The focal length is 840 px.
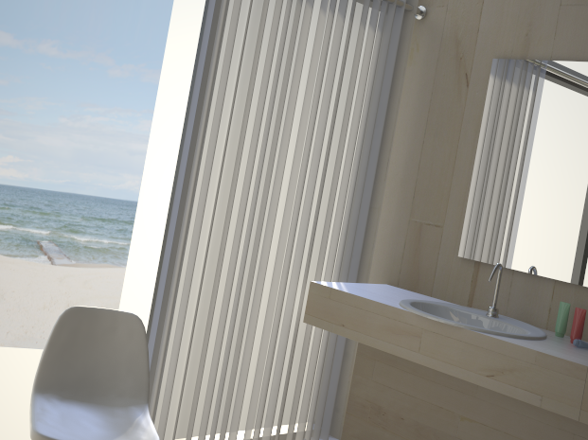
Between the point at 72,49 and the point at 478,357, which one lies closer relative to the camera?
the point at 478,357

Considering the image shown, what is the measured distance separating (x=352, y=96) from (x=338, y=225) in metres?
0.57

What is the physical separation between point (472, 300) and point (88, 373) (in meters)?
1.71

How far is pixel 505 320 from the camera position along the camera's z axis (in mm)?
3380

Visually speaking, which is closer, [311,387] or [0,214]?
[311,387]

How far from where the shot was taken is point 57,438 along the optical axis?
7.59 ft

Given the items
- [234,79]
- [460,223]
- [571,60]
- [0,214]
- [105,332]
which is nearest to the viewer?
[105,332]

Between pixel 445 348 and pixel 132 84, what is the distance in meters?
11.1

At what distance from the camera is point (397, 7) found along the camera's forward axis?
3810 millimetres

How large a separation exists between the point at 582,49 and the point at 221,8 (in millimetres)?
1467

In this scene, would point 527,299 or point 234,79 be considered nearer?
point 234,79

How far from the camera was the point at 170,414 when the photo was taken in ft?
10.7

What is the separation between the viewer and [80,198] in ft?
43.7

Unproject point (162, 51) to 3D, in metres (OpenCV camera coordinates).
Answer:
(-2.17, -2.78, 13.58)

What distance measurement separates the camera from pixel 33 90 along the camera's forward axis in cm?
1274

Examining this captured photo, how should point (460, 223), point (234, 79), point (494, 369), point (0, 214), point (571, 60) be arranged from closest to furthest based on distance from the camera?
point (494, 369), point (234, 79), point (571, 60), point (460, 223), point (0, 214)

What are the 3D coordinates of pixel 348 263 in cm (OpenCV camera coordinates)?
(25, 19, 382)

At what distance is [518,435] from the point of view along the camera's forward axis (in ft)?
10.9

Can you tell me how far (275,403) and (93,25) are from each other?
418 inches

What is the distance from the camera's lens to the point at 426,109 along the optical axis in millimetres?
3870

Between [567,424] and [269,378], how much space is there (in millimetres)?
1171

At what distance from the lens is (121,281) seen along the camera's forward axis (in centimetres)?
1381

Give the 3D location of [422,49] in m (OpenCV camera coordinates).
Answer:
(0.60, -0.80, 3.91)
